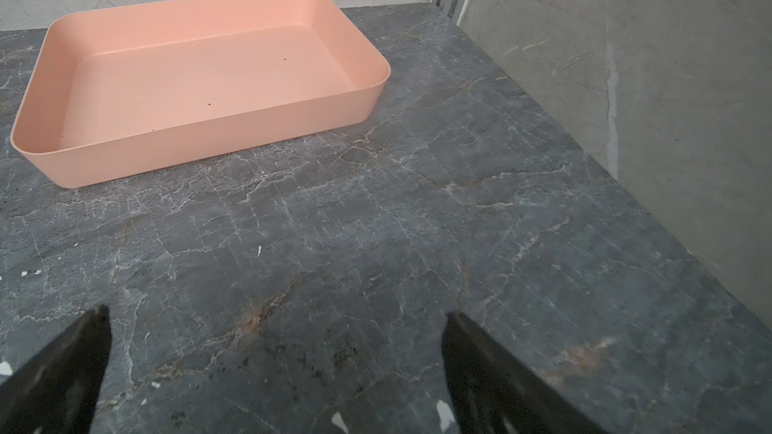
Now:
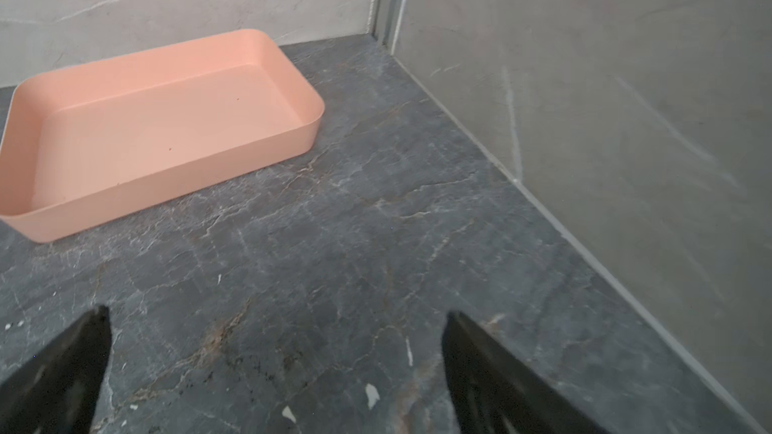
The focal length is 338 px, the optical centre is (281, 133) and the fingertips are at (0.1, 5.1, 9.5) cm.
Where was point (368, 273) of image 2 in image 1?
[438, 266]
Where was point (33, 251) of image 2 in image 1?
[57, 196]
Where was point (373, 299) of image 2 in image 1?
[444, 297]
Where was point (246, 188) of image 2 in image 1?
[292, 154]
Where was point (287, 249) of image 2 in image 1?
[339, 227]
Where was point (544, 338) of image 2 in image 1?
[672, 377]
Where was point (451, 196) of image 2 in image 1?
[539, 189]
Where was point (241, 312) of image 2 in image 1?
[284, 292]
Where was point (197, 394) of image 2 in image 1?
[229, 380]
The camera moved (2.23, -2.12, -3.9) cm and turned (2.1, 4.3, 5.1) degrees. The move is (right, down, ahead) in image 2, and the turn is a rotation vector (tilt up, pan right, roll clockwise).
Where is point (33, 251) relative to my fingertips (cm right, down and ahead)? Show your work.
In image 1: (57, 196)
Lens distortion: small, but non-square pixels can throw off triangulation
Depth by eye ≈ 26.3 cm
Right of the camera ≈ -19.2 cm
Down from the camera ≈ 8.6 cm
Offset = (right, down, depth) − fingertips = (-19.2, 8.6, 26.3) − (0.1, 5.1, 9.5) = (-19.3, 3.5, 16.8) cm
Would the fingertips close on that exact spot? no
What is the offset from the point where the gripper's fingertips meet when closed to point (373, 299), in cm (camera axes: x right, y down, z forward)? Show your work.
In image 1: (444, 297)
Lens distortion: small
Without the rotation = (444, 297) rotated by (-2.1, -4.3, -5.1) degrees = (430, 293)
Parallax in x = 430 − 373 = 57 px
Pixels from centre = 430 − 281 = 149 px
Depth = (focal length × move right − pixels from centre × move ahead) / parallax = (338 × 2.23 − 149 × (-3.9)) / 57 = (753.74 − (-581.1)) / 57 = 1334.84 / 57 = 23.4 cm
Right of the camera ≈ 6.4 cm
Down from the camera ≈ 10.7 cm
Offset = (right, down, depth) − fingertips = (6.4, 10.7, 23.4) − (0.1, 5.1, 9.5) = (6.3, 5.6, 13.9) cm
Would the fingertips close on that exact spot? no
